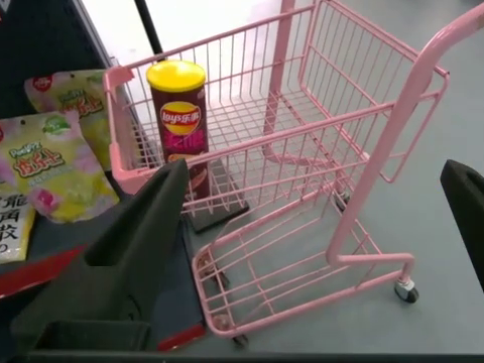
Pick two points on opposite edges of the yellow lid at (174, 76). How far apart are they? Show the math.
Actual size ≈ 6.9 cm
Edges: (146, 76), (205, 76)
Apparent size = 205 - 146 = 59 px
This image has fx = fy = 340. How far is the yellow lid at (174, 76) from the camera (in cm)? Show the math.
Distance from the camera = focal length * actual size / apparent size = 340 * 6.9 / 59 = 39.8 cm
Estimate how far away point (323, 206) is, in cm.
125.7
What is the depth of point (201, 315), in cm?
92.1
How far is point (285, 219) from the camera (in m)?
1.22
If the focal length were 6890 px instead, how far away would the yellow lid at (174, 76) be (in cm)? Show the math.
Distance from the camera = focal length * actual size / apparent size = 6890 * 6.9 / 59 = 805.8 cm
